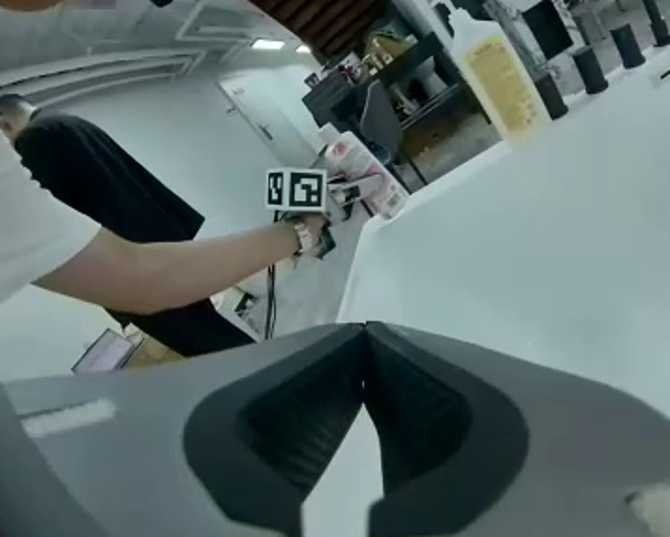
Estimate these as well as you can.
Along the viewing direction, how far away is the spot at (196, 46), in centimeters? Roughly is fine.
265 cm
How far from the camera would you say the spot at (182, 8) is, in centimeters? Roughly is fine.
192 cm
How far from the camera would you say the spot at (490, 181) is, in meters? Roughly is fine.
0.44 m
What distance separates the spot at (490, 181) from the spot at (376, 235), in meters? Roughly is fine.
0.27 m
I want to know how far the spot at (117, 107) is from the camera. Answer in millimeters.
2256 mm
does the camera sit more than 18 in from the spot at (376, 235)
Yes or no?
Yes
